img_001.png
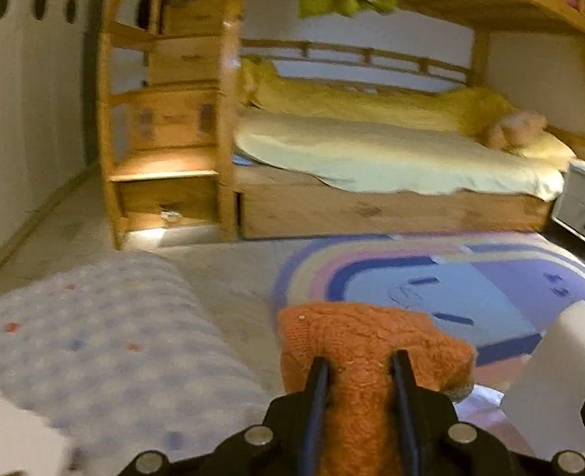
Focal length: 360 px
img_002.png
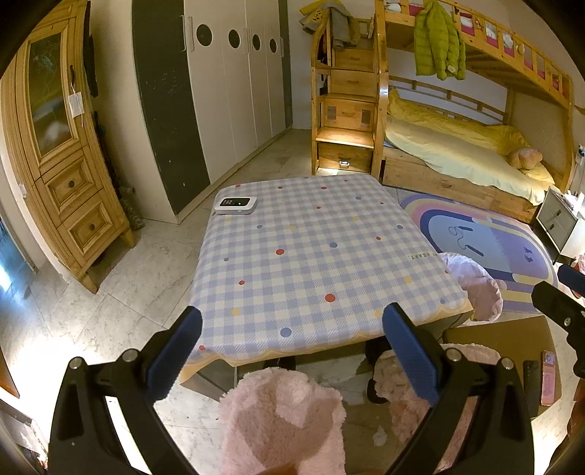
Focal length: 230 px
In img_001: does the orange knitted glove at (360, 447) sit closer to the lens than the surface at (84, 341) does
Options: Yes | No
Yes
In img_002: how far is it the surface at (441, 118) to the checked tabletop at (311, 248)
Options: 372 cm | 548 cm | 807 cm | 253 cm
253 cm
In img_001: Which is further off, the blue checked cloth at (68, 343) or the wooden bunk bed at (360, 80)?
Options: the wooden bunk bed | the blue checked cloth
the wooden bunk bed
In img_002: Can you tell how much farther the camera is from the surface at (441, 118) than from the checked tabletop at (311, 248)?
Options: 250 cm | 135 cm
135 cm
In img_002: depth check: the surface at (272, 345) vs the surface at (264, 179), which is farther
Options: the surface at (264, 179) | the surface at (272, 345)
the surface at (264, 179)
